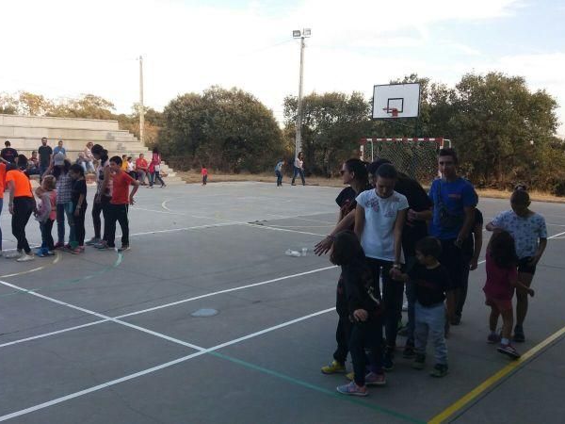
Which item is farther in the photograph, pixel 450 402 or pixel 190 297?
pixel 190 297

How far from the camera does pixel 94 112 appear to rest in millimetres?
56819

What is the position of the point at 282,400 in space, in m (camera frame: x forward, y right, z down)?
(4.29, -0.01, 1.46)

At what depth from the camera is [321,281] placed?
8.28m

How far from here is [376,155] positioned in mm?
32476

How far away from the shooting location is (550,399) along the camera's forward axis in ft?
14.7

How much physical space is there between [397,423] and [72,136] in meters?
30.4

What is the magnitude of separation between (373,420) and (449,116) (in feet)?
107

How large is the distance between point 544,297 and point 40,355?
6.38 metres

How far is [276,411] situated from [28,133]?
2879 centimetres

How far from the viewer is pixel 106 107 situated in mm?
60002

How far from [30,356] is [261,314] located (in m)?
2.59

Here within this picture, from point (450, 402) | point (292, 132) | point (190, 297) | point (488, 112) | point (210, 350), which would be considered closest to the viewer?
point (450, 402)

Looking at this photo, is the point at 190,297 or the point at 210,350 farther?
the point at 190,297

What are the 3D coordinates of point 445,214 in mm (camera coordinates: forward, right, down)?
(5747, 1652, 24)

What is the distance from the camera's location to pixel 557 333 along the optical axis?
6.16 meters

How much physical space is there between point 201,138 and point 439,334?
131ft

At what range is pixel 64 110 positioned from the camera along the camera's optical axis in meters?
53.6

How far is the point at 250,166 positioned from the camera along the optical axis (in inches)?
1700

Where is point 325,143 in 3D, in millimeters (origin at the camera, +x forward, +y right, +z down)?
(39170, 2981, -4793)

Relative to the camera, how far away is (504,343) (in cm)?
539

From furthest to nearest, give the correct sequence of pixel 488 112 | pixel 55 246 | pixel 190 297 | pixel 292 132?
1. pixel 292 132
2. pixel 488 112
3. pixel 55 246
4. pixel 190 297

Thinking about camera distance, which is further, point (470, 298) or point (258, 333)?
point (470, 298)
